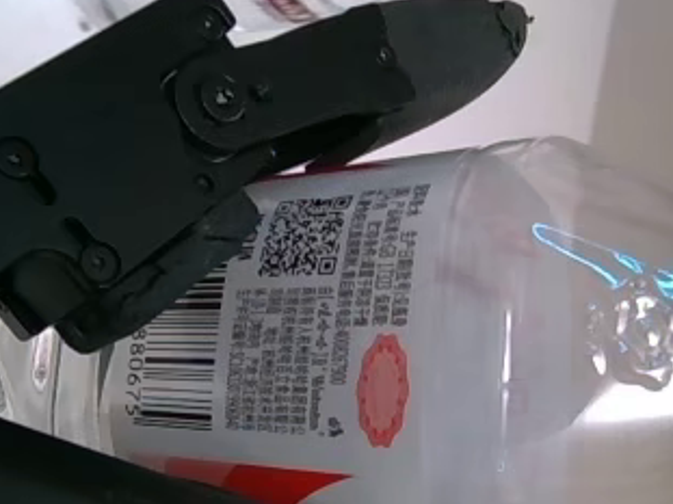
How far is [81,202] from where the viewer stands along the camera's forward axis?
0.080 metres

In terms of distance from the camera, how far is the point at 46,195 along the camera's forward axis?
0.259ft

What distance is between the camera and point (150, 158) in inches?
3.32

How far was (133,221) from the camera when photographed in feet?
0.272

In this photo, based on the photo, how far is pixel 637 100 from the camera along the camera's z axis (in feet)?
2.926

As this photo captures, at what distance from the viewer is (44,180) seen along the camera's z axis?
0.079 m

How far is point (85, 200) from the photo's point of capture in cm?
8.0

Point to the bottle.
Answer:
(516, 379)
